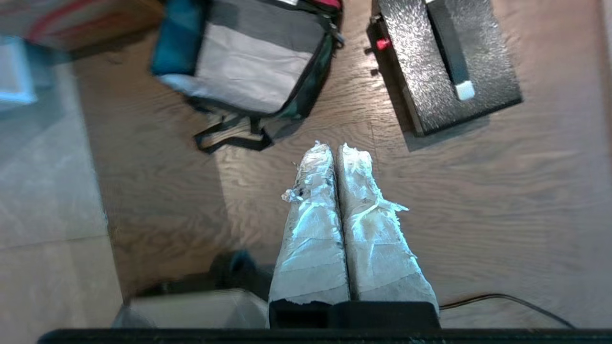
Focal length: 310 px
Between the case at (444,61) and the bag at (253,61), the greater distance from the camera belongs to the bag.
Pixel (503,220) has a depth from the camera of 63 centimeters.
Pixel (237,142) sits 73 centimeters from the camera.
When pixel (22,152) and pixel (546,313) are compared by distance to the camera, the closer is pixel (546,313).
The estimated depth of pixel (326,35) from the camera is 51 centimeters.
Pixel (401,65) sits 51 centimeters from the camera.
The distance from the camera to pixel (481,207) is 64 centimeters.
The distance separating pixel (481,207) and the bag at (253,61) is roughly 59 centimeters.
